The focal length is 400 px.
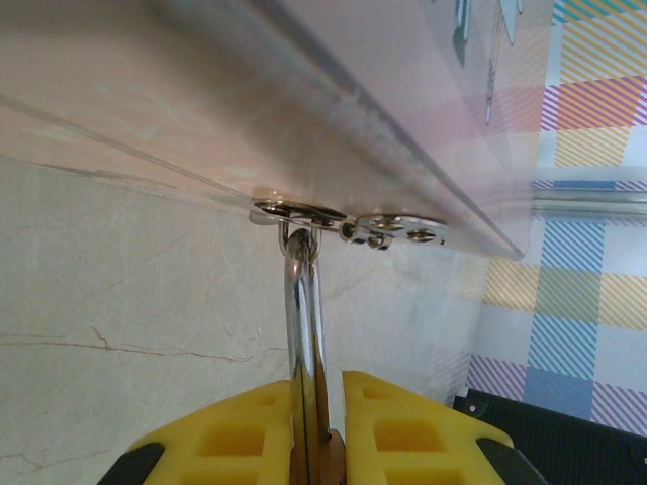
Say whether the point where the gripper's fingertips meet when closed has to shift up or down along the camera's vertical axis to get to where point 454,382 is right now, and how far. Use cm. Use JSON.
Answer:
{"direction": "down", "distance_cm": 14.4}

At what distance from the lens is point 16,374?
3.37 inches

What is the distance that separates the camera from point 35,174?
8.5 centimetres

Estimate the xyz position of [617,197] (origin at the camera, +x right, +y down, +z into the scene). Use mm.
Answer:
(499, -77, 654)

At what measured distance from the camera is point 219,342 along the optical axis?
0.14 metres

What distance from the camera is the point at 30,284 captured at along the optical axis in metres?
0.09

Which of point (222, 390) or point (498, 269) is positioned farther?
point (498, 269)

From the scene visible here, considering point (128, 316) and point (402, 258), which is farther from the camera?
point (402, 258)

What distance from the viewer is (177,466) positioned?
0.06 metres

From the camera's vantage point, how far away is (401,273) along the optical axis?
29.0 centimetres

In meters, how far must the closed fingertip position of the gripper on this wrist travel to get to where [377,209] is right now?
0.04

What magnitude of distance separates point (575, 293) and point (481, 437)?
0.70m

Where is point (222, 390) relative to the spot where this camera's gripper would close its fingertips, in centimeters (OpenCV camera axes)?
(-3.5, 1.7, 4.9)

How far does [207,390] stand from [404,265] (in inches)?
7.59

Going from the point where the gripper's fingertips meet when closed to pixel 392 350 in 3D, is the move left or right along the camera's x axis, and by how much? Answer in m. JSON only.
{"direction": "right", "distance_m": 0.055}

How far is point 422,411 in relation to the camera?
0.232 feet

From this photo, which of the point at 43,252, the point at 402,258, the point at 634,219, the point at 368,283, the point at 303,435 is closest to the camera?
the point at 303,435

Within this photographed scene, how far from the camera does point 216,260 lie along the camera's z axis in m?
0.13

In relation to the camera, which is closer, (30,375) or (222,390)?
(30,375)

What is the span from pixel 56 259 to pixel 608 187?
0.80 meters

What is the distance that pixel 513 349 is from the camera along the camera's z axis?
640mm

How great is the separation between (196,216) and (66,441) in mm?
67

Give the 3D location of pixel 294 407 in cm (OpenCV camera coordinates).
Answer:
(-0.4, 2.9, 7.1)

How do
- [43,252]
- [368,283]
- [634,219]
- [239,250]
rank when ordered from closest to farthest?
[43,252] < [239,250] < [368,283] < [634,219]

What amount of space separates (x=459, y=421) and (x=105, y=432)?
0.09m

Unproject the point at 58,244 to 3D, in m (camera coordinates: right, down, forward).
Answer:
(-0.059, 0.000, 0.090)

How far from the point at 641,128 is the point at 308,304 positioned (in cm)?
65.9
